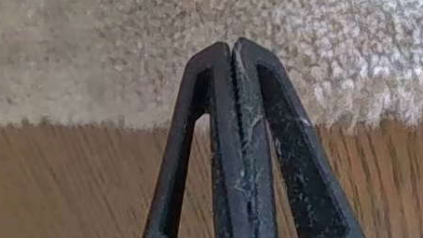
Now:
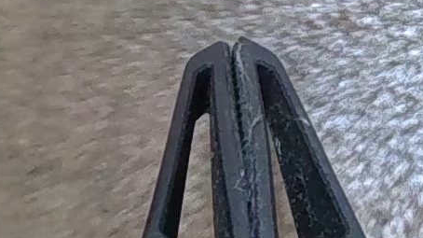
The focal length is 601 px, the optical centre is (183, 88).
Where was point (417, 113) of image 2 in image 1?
out of view
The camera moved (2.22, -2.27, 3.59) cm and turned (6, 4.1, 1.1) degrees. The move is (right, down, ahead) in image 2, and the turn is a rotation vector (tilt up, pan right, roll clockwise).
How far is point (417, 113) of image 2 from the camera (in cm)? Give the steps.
In image 1: out of view, so can't triangulate
Depth by eye ≈ 10.6 cm
